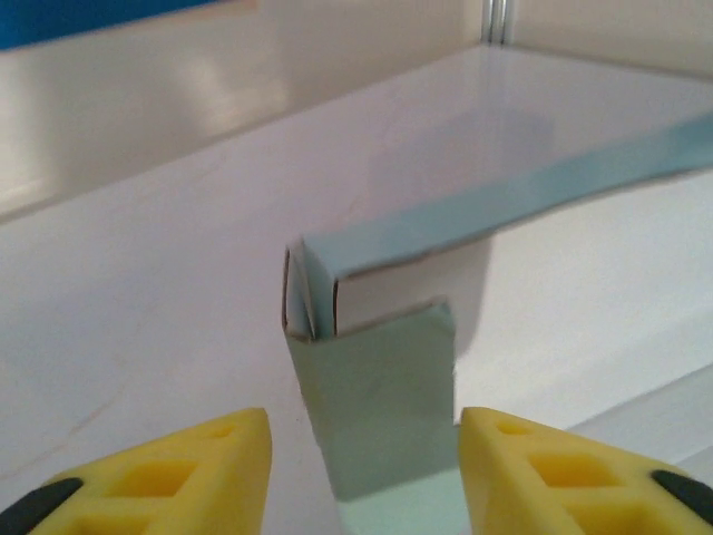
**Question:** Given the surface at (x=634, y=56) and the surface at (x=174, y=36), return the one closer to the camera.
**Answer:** the surface at (x=174, y=36)

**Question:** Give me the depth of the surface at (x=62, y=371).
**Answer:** 10.2 inches

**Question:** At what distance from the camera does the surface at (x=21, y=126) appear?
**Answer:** 16.1 inches

